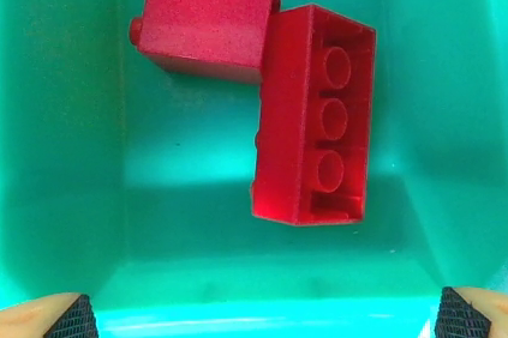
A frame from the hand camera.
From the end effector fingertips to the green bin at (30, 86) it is 7.5 cm.
